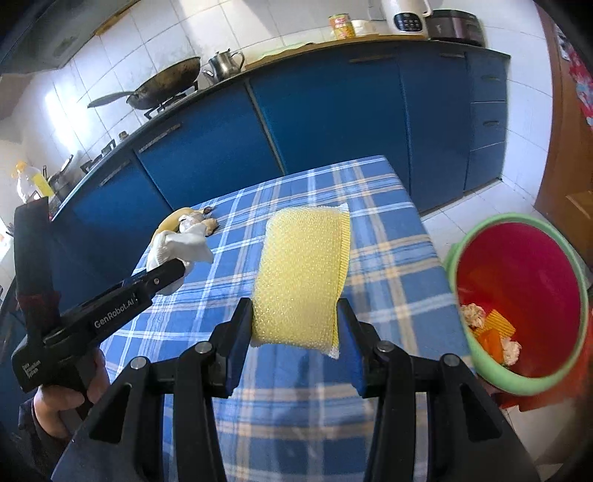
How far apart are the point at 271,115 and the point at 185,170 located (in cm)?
29.5

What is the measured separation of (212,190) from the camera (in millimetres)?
658

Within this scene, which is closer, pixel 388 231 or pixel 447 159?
pixel 388 231

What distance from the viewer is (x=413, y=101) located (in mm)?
579

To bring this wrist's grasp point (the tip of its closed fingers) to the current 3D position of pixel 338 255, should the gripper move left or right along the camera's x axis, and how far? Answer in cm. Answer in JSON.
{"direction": "right", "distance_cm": 2.3}

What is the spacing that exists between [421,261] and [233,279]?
23.5 centimetres

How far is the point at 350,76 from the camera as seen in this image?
508mm

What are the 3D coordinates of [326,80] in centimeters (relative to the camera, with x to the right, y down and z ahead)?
(8.7, -46.0, 50.8)

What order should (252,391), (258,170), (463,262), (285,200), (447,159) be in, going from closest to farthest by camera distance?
(252,391)
(463,262)
(285,200)
(258,170)
(447,159)

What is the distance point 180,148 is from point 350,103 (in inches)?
20.14

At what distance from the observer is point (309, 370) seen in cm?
18.4

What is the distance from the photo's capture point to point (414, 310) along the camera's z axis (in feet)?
0.620

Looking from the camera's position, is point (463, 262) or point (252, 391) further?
point (463, 262)

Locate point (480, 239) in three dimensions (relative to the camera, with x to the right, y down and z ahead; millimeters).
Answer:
(263, -9, 243)

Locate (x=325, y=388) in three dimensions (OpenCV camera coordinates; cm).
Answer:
(2.6, 12.3, 16.8)

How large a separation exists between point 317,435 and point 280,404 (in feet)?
0.146

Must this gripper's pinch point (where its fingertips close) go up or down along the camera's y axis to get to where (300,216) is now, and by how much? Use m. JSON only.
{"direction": "up", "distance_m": 0.054}

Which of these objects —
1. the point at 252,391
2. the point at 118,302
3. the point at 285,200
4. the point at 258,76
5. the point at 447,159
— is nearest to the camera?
the point at 118,302

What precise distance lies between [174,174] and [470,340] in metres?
0.748

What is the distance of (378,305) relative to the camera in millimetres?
207

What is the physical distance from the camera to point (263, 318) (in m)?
0.112

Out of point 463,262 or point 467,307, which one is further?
point 467,307

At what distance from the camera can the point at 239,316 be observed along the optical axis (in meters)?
0.098

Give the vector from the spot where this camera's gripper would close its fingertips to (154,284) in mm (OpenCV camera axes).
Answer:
(-108, -7, 18)

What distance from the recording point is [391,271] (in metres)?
0.227

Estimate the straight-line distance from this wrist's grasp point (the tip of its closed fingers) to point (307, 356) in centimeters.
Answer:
9.4

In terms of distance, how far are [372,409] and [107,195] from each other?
853mm
